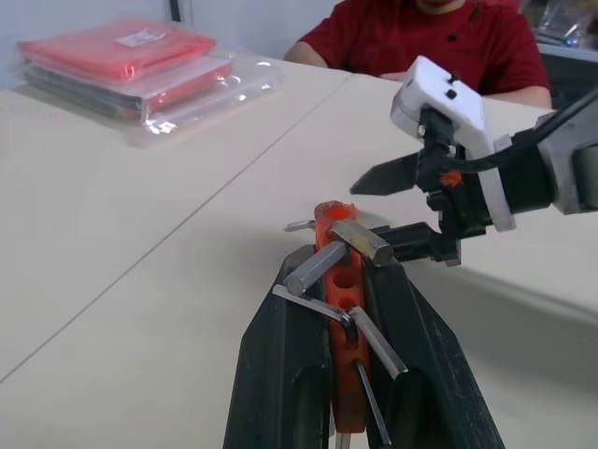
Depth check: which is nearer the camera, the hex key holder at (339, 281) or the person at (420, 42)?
Should be the hex key holder.
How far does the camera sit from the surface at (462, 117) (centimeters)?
Approximately 18.2 centimeters.
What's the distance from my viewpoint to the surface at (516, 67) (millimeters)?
Estimated at 785 millimeters.
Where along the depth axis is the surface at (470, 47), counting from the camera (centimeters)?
Its depth is about 83.3 centimeters.
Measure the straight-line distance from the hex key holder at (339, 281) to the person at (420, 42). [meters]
Roughly 0.939 meters in a straight line.
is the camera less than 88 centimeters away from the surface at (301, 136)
Yes.
